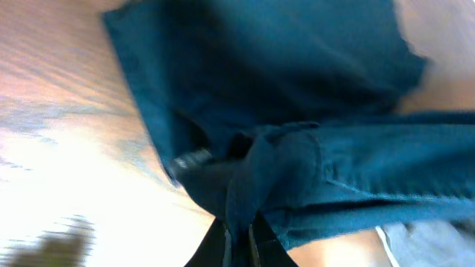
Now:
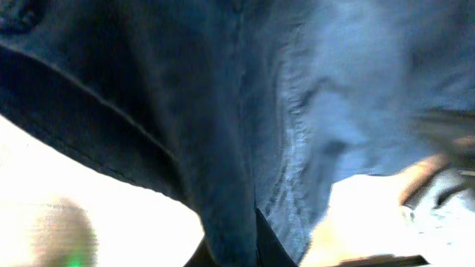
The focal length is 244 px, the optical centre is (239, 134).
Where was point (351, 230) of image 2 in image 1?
[338, 255]
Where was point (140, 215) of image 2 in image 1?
[136, 199]
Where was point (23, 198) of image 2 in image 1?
[39, 161]
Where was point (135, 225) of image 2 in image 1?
[130, 210]
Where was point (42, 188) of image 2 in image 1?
[58, 153]
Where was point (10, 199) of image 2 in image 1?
[28, 160]
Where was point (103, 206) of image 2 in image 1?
[105, 182]
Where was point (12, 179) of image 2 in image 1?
[37, 140]
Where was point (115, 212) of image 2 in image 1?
[114, 191]
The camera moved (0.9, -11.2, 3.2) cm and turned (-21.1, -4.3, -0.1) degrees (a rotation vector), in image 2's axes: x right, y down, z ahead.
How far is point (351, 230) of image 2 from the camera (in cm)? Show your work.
Match in image 1: (338, 255)
Lens distortion: small
Corrected for the turn = (338, 255) rotated by (21.1, 4.3, 0.1) degrees = (348, 159)
Parallax in y = 159 − 230 = -71 px
Pixels from centre = 159 − 134 = 25 px
Depth = (focal length × move down − pixels from centre × move ahead) / parallax = (244 × (-11.2) − 25 × 3.2) / (-71) = (-2732.8 − 80) / (-71) = -2812.8 / (-71) = 39.6 cm
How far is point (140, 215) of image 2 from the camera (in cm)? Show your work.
Match in image 1: (136, 199)
Lens distortion: small
Corrected for the turn = (136, 199) rotated by (21.1, 4.3, 0.1) degrees = (160, 107)
Parallax in y = 107 − 215 = -108 px
Pixels from centre = 107 − 134 = -27 px
Depth = (focal length × move down − pixels from centre × move ahead) / parallax = (244 × (-11.2) − (-27) × 3.2) / (-108) = (-2732.8 − (-86.4)) / (-108) = -2646.4 / (-108) = 24.5 cm
